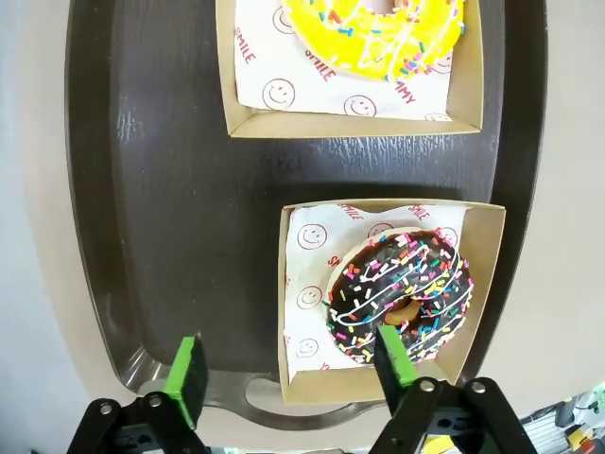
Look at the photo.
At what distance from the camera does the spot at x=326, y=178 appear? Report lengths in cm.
21 cm.

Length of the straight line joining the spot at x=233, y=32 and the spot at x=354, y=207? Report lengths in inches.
5 in.

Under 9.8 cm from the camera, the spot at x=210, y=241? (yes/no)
No.

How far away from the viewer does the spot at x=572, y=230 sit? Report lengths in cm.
23 cm.

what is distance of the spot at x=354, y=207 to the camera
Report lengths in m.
0.19 m.

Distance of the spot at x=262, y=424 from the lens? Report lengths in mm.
232 mm.

